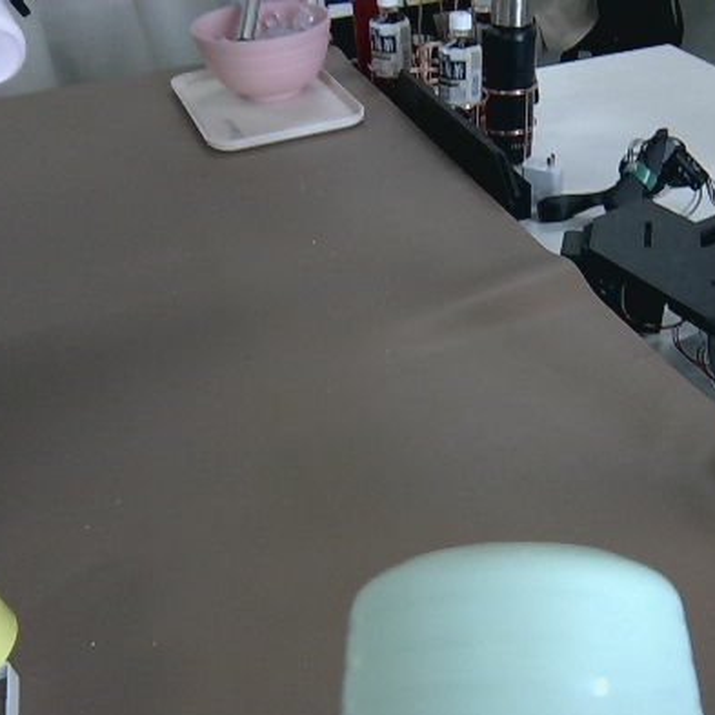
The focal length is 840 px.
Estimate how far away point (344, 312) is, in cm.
79.8
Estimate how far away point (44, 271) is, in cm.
87.9
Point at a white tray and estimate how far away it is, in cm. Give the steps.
Pixel: (231, 122)
Edge pixels: (186, 110), (362, 110)
Size in pixels = 362 - 186 = 176 px
Physical size ~ 25.5 cm
Distance from the camera = focal length * physical size / size in pixels = 840 * 25.5 / 176 = 121.7 cm
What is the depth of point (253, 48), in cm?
112.4
